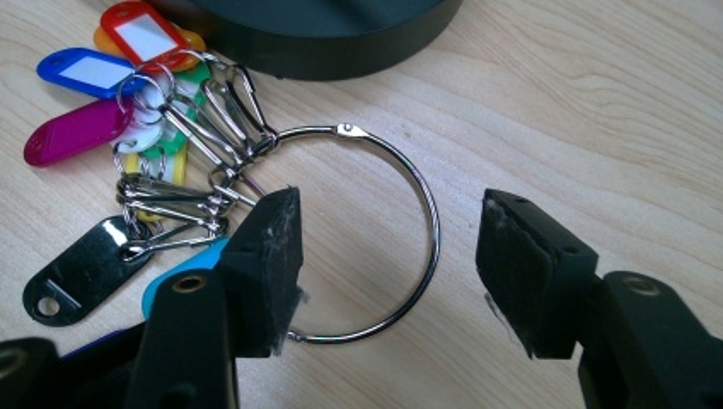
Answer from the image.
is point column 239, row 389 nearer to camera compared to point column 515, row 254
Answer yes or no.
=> no
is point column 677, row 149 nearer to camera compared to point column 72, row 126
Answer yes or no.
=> no
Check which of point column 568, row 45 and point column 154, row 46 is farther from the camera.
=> point column 568, row 45
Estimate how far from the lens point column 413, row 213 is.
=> about 15.3 cm
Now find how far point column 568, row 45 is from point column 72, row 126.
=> about 21.5 cm
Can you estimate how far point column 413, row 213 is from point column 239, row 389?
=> about 9.4 cm
